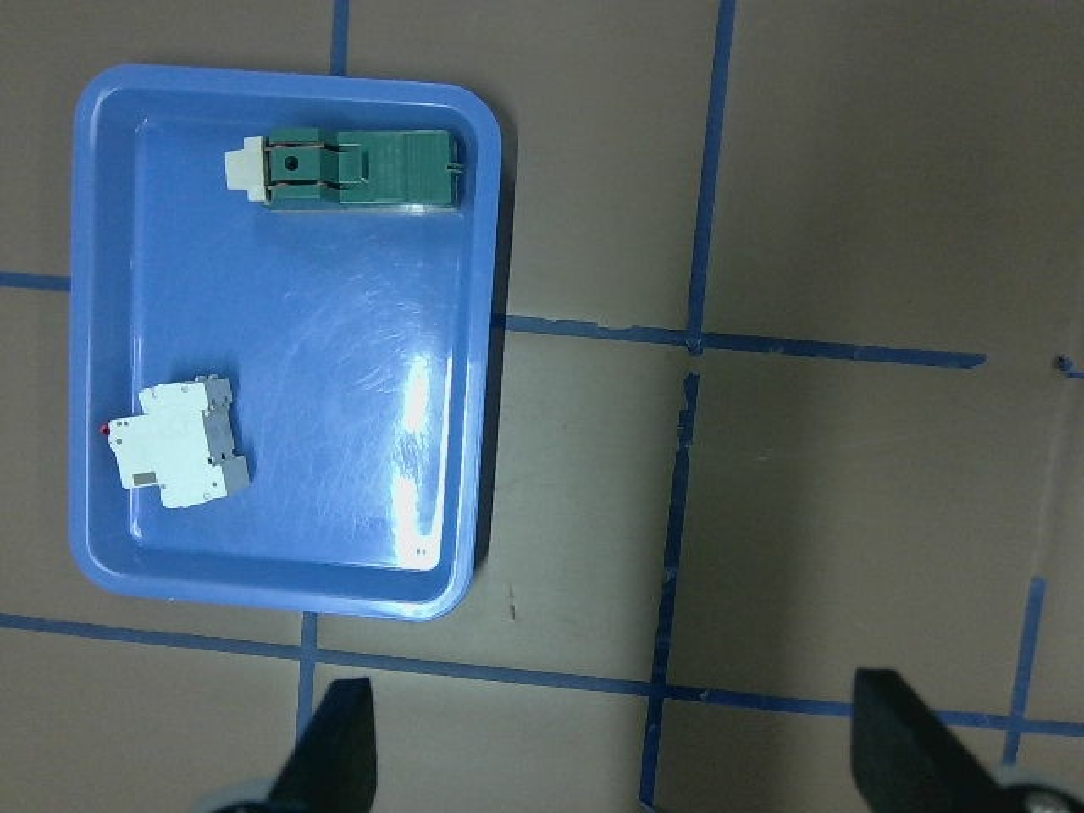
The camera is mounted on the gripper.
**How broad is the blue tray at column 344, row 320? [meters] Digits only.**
0.261

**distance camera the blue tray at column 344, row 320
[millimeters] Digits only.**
513

